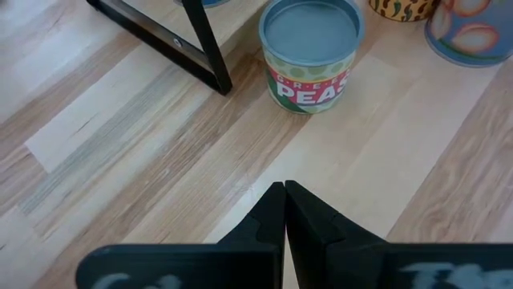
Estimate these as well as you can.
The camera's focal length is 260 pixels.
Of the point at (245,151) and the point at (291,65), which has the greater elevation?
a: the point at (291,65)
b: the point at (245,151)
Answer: a
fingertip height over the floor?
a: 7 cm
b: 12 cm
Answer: a
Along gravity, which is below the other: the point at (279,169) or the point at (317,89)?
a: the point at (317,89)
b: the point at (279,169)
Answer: b
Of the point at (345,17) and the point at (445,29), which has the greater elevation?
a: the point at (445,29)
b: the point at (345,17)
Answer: b
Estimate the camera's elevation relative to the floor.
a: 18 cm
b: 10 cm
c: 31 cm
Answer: a
